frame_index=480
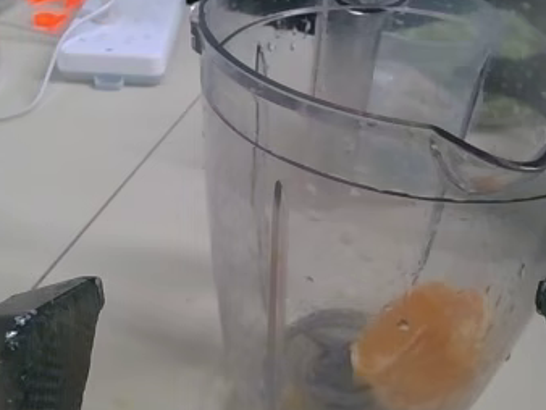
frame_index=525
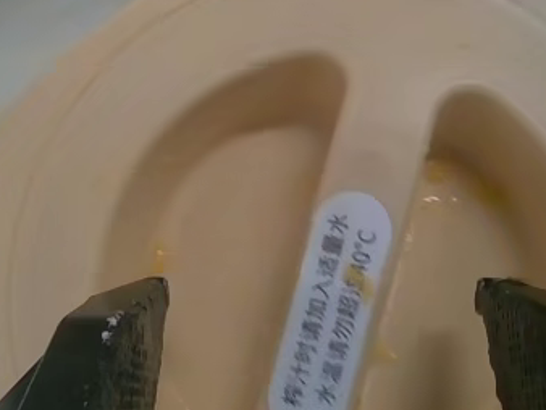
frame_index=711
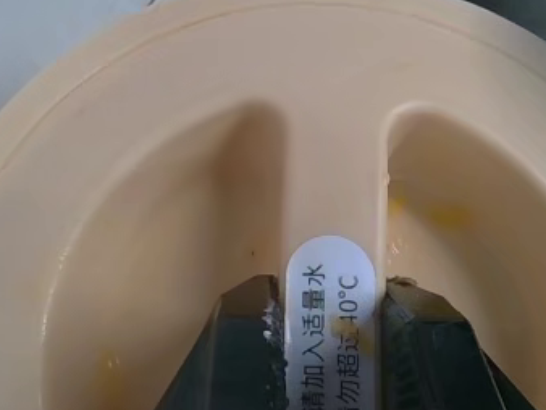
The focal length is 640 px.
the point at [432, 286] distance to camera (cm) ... 12.0
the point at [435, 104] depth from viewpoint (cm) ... 11.0
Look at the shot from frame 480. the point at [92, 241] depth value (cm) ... 36.0
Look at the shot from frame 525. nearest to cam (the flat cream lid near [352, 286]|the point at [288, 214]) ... flat cream lid near [352, 286]
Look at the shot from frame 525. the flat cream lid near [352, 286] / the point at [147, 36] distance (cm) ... 6.3
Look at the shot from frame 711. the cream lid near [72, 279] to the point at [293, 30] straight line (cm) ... 5.7
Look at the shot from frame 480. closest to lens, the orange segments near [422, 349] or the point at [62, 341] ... point at [62, 341]
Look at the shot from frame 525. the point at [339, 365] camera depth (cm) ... 9.1
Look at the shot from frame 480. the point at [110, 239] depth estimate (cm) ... 36.2
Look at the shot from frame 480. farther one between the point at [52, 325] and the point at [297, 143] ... point at [297, 143]
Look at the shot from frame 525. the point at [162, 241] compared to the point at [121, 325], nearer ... point at [121, 325]
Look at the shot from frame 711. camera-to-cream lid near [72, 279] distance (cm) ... 10.1
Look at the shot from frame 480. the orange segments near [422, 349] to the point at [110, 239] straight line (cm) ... 22.0
